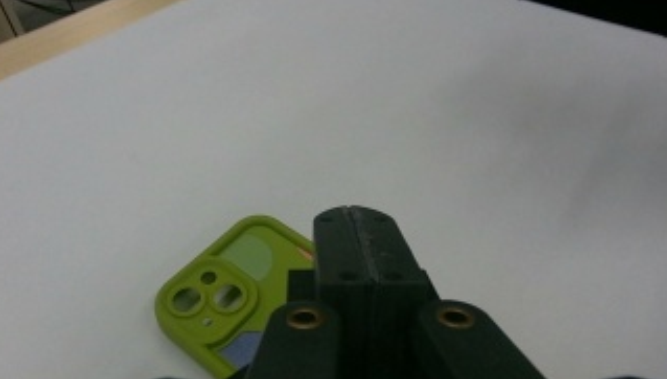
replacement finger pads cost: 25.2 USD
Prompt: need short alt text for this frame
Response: Wrist camera view of a black gripper in front of a green phone case on a white tabletop.

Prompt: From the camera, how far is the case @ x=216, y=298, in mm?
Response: 200

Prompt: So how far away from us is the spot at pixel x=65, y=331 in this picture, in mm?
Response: 197

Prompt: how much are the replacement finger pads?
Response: The replacement finger pads cost 25.2 USD.

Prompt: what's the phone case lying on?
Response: a white surface

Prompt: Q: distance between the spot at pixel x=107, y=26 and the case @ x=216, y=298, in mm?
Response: 362

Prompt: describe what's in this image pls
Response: A black gripper is held over a white surface, partly blocking the view of a green phone case with camera cutouts.

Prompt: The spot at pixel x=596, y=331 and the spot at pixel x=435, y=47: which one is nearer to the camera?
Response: spot at pixel x=596, y=331

